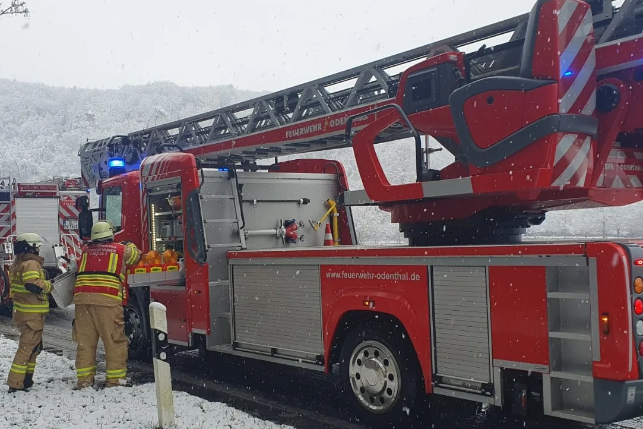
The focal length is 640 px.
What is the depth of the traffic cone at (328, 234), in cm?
861.7
